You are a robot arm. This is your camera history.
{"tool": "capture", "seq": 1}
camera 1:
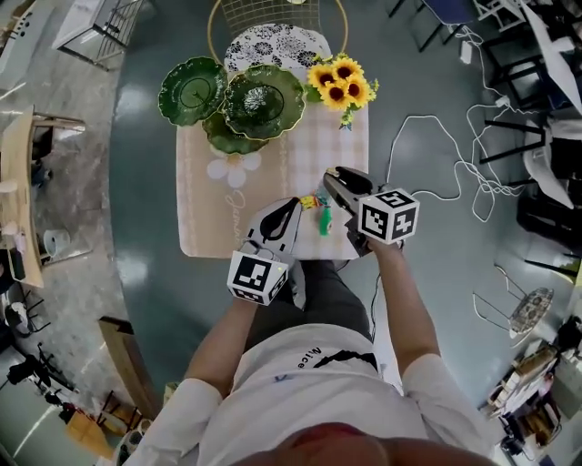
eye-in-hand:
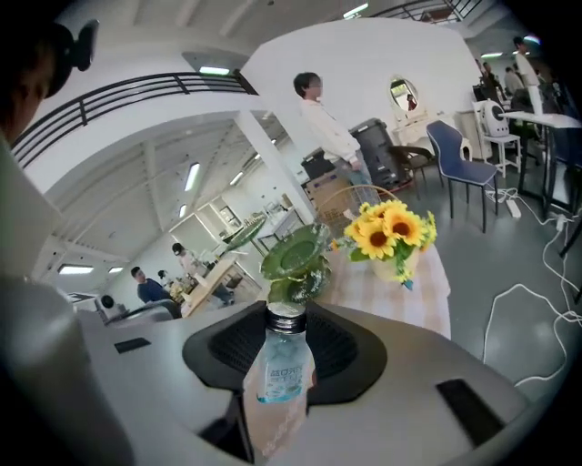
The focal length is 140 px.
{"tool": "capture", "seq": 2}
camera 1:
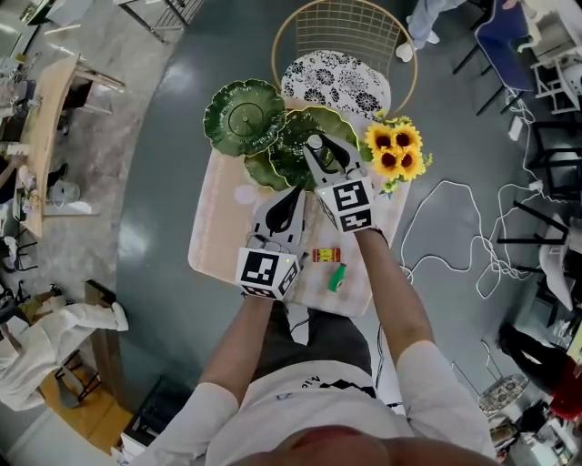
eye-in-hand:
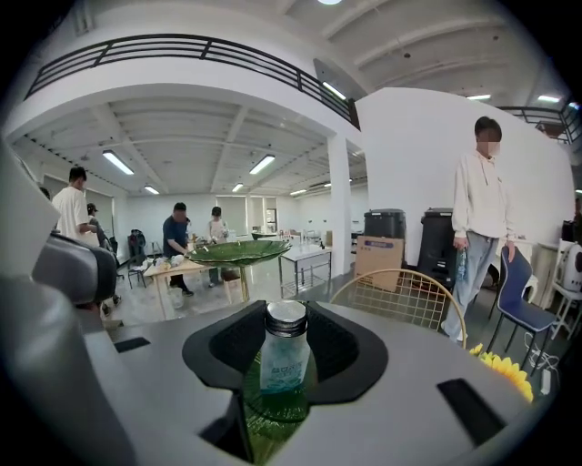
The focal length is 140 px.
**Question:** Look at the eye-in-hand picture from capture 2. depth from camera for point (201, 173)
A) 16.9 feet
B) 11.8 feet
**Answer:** B) 11.8 feet

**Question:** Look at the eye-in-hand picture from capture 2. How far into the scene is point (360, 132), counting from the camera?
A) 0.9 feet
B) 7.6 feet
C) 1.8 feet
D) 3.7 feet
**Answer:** B) 7.6 feet

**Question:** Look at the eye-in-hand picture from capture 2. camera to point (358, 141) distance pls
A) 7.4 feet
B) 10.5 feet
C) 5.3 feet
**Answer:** A) 7.4 feet

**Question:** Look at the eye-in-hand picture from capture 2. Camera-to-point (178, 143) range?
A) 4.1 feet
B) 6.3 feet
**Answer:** B) 6.3 feet

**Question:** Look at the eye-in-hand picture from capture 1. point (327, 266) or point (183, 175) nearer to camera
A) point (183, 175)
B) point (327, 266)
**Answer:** B) point (327, 266)

